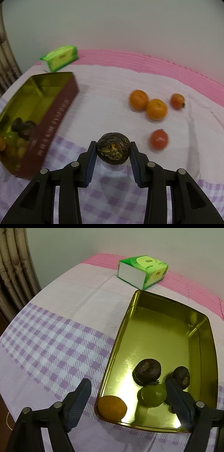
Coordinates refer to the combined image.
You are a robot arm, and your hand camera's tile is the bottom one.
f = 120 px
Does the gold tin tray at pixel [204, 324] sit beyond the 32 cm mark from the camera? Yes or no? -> No
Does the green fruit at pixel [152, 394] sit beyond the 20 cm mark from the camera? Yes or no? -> No
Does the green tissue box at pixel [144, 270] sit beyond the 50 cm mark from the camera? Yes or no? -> No
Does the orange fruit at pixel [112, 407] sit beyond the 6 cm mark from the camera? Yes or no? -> Yes
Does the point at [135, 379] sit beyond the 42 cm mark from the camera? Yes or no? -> No
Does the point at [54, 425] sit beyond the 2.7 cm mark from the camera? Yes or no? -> Yes
